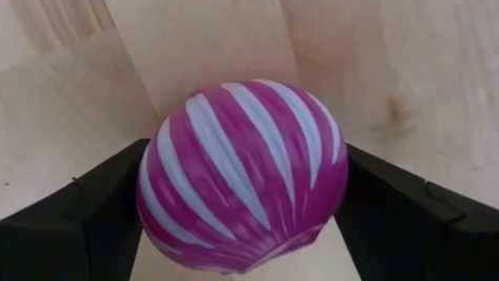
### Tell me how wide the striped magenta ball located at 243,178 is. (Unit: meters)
~0.049 m.

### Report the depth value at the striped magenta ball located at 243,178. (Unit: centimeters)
~6.4 cm.

